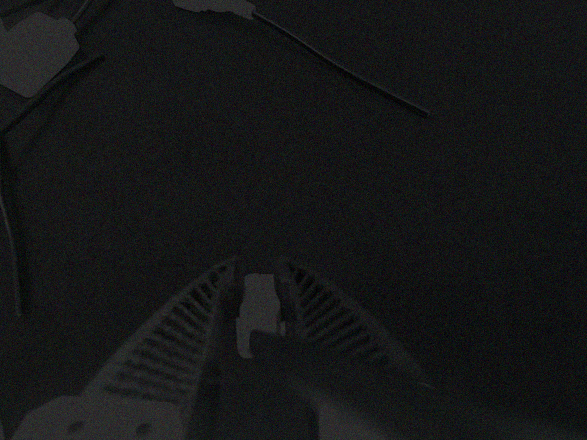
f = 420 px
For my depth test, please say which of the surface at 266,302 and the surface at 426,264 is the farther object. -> surface at 426,264
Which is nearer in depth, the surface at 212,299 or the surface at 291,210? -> surface at 212,299
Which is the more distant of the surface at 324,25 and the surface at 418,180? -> surface at 324,25
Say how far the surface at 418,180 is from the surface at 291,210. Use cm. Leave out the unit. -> 7.3
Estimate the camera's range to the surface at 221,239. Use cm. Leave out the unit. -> 21.6
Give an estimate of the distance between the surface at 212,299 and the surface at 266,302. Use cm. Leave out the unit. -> 1.5
